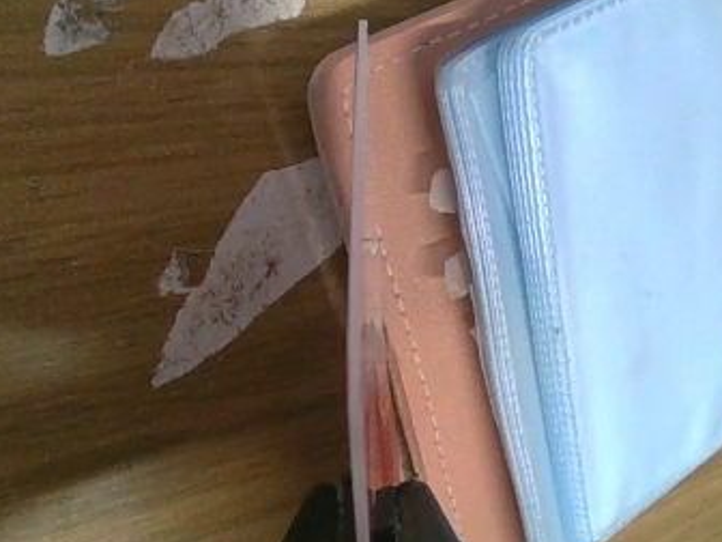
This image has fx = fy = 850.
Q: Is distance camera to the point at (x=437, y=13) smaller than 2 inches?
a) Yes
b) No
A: b)
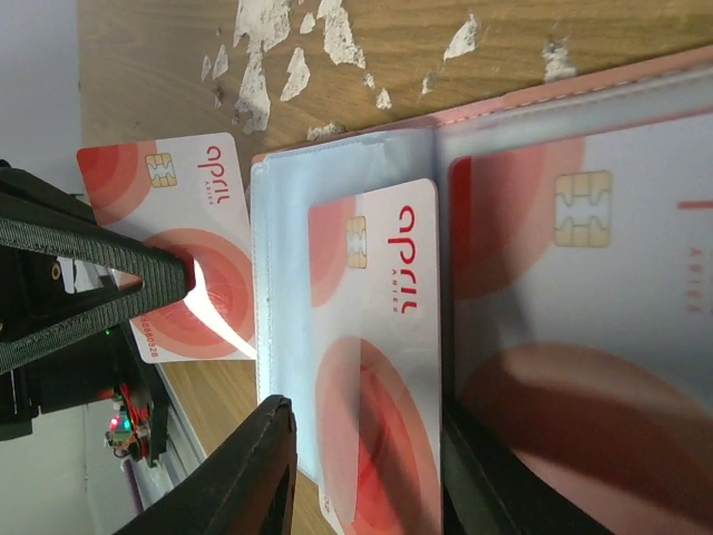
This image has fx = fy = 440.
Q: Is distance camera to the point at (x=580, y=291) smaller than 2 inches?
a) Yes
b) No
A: b)
